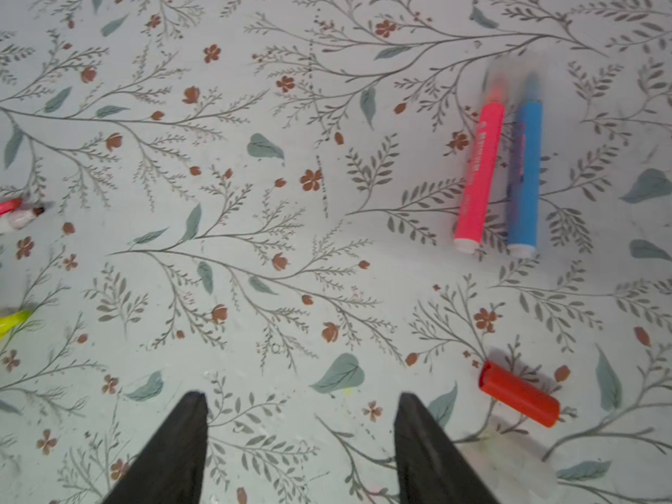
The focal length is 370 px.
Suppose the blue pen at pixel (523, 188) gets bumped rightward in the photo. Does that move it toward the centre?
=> no
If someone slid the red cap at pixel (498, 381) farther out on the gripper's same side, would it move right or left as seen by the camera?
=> right
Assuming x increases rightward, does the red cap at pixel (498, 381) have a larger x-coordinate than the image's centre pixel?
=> yes
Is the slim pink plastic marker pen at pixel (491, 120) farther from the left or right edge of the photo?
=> left
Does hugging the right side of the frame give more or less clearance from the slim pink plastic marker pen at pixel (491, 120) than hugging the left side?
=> less
